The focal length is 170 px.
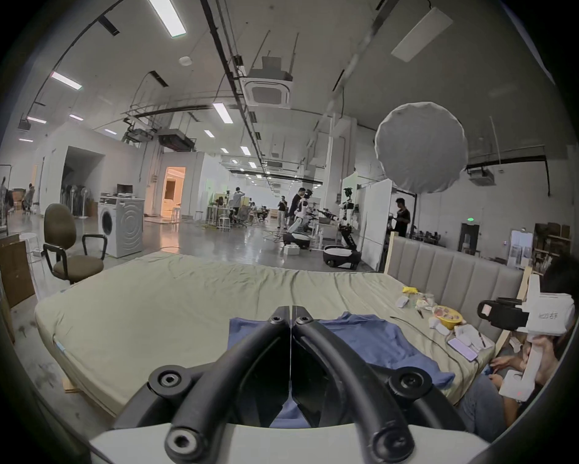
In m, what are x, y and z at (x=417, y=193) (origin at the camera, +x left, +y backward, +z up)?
(-1.174, -1.305, 0.355)

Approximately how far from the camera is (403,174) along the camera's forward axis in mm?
1274

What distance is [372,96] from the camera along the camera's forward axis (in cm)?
406.7

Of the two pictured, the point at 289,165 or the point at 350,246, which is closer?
the point at 350,246

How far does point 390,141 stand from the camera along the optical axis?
114.8cm

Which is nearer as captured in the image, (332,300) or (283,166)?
(332,300)

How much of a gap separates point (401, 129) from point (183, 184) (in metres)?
7.510

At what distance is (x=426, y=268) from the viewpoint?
92.2 centimetres

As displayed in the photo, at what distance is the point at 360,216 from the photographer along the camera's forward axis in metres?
4.033

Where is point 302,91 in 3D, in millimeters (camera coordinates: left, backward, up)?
(-443, -4728, 4789)

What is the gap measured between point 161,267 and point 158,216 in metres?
6.836

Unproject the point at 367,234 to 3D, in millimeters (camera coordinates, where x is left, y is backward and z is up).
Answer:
(-1690, -3532, -54)

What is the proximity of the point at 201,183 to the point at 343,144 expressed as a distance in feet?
19.154

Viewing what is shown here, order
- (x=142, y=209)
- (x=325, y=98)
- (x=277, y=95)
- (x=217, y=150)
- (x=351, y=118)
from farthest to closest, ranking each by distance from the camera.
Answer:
(x=217, y=150)
(x=351, y=118)
(x=325, y=98)
(x=277, y=95)
(x=142, y=209)

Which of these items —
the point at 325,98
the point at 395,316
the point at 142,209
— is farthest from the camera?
the point at 325,98

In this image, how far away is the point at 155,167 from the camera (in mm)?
5738

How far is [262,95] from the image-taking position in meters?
2.865

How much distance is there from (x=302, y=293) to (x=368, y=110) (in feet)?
22.179

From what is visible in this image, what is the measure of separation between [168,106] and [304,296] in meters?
8.668

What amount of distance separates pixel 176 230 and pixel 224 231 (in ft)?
5.280

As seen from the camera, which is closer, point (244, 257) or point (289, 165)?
point (244, 257)

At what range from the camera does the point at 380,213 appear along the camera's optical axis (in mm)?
3025

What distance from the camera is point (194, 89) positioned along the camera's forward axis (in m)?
4.271
